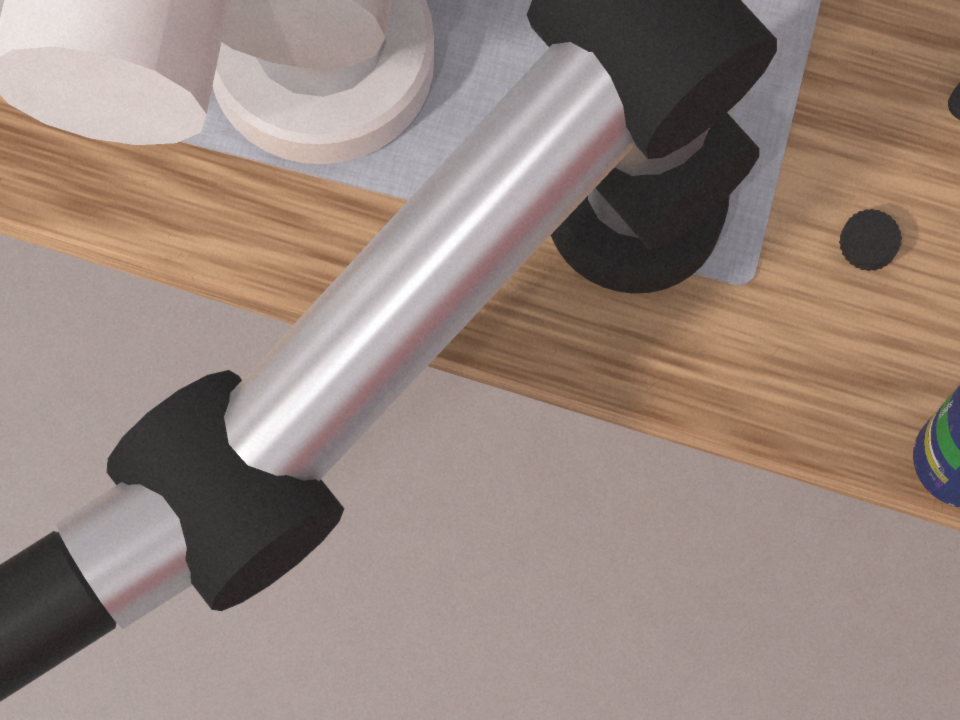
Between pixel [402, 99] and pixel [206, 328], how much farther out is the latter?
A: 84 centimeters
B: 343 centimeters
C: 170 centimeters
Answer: A: 84 centimeters
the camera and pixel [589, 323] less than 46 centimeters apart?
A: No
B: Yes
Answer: A: No
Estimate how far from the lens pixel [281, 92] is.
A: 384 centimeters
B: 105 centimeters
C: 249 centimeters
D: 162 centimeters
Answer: B: 105 centimeters
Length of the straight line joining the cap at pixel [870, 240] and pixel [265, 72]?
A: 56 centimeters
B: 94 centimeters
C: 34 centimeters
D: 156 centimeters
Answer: C: 34 centimeters
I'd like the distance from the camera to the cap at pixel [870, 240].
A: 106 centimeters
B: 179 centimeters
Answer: A: 106 centimeters
